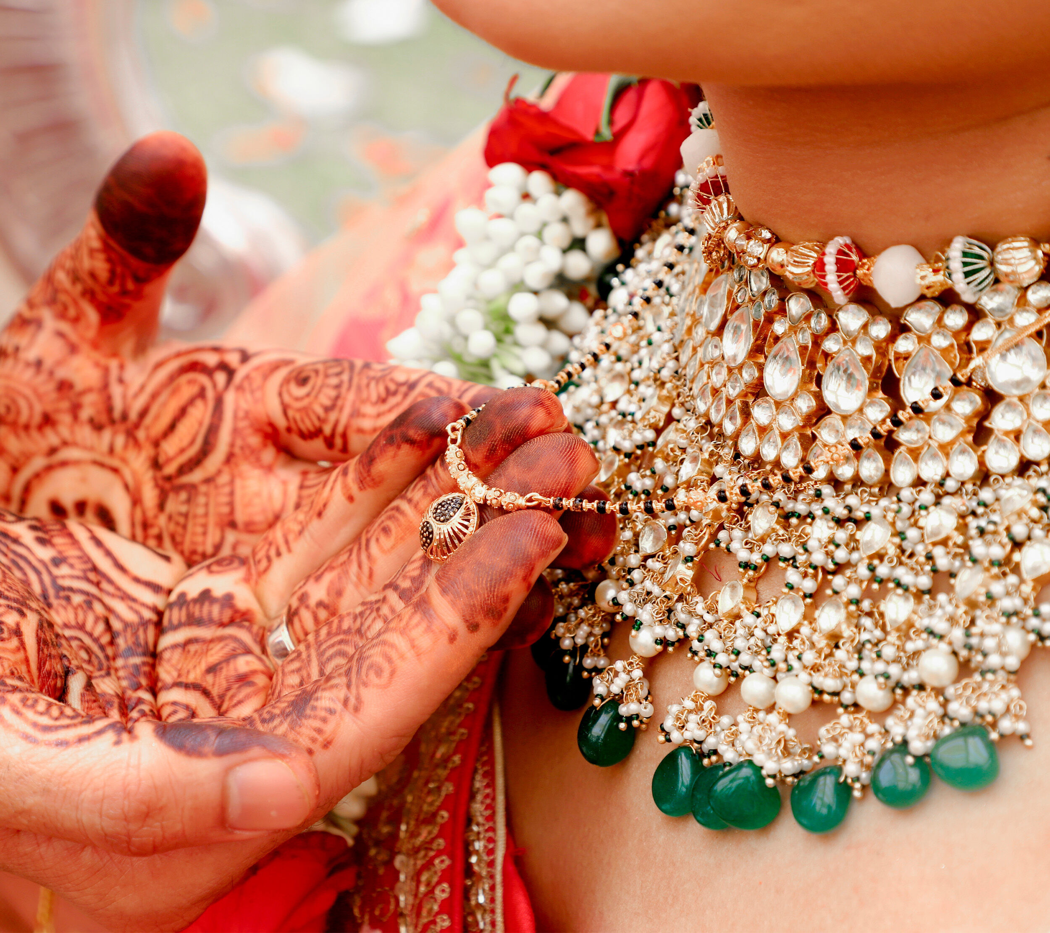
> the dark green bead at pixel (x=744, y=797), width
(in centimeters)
Roughly 1.3 centimeters
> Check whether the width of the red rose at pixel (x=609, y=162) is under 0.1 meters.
Yes
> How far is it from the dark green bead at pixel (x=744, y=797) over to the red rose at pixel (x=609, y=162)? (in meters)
Roughly 0.172 meters
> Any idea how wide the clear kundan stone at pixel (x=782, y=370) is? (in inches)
Roughly 0.3 inches
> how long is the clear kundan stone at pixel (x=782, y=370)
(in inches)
Roughly 0.5 inches
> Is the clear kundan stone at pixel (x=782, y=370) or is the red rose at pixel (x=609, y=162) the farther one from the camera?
The red rose
